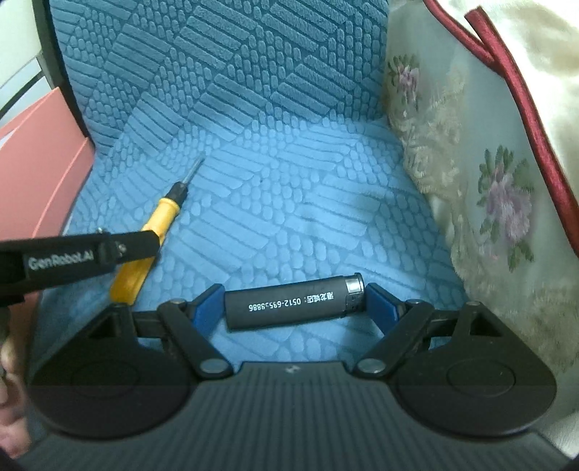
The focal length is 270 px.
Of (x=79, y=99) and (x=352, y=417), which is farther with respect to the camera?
(x=79, y=99)

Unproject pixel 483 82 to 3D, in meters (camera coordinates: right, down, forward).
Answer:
(0.122, -0.092, 0.121)

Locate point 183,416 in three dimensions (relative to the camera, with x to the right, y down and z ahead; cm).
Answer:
(-2.1, 3.7, 3.9)

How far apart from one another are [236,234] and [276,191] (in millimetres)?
53

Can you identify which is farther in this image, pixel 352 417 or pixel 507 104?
pixel 507 104

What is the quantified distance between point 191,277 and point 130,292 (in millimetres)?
50

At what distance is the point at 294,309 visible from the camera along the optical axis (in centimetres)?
14.1

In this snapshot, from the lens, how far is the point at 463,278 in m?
0.162

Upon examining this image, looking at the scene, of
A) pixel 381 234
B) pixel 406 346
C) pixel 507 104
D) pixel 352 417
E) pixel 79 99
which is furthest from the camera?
pixel 79 99

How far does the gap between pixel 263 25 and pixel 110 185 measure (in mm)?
242

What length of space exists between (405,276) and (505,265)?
2.90 inches

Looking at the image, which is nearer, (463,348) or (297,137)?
(463,348)

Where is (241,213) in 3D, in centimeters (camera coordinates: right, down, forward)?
(-4.3, -1.0, 21.9)

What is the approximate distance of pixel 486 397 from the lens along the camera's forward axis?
37 millimetres

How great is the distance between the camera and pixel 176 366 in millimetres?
53

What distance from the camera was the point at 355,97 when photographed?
26.7cm

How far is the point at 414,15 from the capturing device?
0.576 ft

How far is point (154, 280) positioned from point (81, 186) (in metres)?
0.200

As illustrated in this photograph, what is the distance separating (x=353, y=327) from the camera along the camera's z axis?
0.150 meters

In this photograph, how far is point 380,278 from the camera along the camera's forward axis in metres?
0.175

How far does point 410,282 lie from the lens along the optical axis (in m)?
0.172

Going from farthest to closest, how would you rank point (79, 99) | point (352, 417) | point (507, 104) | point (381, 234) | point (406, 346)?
point (79, 99), point (381, 234), point (507, 104), point (406, 346), point (352, 417)

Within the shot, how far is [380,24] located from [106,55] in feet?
0.975
